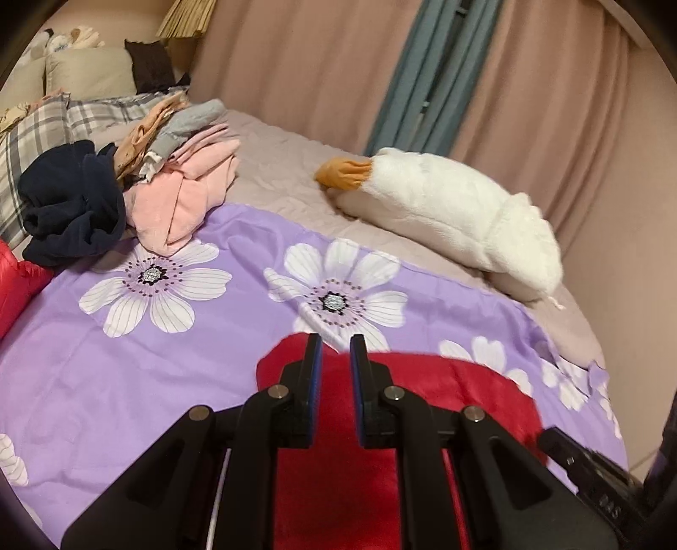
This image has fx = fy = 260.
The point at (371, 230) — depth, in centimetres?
48.7

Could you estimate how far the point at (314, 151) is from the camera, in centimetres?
84.9

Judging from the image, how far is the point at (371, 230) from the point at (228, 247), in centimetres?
26.2

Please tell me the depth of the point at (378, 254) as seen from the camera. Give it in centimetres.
42.9

